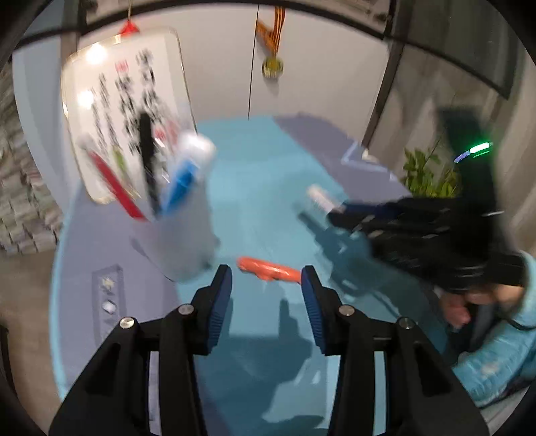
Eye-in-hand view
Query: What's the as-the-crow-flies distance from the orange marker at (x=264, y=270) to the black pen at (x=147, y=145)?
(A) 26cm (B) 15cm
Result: (B)
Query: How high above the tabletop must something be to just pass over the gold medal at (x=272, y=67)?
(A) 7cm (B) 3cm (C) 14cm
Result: (C)
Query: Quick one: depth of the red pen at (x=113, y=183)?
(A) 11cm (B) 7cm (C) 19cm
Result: (A)
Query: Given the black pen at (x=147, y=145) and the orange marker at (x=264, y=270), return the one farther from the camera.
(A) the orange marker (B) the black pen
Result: (A)
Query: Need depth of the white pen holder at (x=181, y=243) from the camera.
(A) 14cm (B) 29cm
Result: (A)
